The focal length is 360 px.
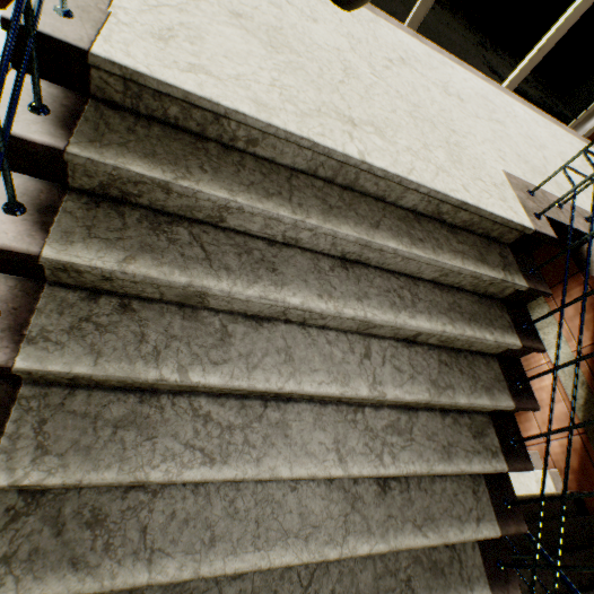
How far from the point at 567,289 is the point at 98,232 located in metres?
5.99

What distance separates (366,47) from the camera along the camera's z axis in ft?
7.88

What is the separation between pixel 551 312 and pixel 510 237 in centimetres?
49

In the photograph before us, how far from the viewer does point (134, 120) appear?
1.37 m

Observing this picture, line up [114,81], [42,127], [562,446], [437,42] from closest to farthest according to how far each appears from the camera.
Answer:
[42,127]
[114,81]
[437,42]
[562,446]

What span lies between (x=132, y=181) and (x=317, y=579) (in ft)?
5.97

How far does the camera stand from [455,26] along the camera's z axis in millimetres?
3365

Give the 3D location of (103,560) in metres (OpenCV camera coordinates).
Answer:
(-0.64, 0.87, 1.25)

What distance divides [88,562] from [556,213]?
9.88 feet

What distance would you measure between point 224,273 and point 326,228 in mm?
467

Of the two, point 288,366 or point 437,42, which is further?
point 437,42

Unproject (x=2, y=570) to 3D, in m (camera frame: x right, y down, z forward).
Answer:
(-0.88, 0.82, 1.15)

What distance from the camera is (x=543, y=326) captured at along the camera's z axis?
5.27m

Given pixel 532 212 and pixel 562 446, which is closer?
pixel 532 212

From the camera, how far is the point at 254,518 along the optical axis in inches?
58.6

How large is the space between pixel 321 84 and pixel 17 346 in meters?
1.70

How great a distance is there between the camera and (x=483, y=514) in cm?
193

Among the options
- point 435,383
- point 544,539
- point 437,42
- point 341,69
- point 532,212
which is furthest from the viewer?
point 544,539

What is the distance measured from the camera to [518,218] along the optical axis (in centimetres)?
201

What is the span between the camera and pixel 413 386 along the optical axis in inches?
68.0

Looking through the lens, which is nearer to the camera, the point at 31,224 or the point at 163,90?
the point at 31,224

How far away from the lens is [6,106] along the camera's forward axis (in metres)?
1.16

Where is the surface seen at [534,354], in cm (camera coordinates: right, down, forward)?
(365, 87, 536)
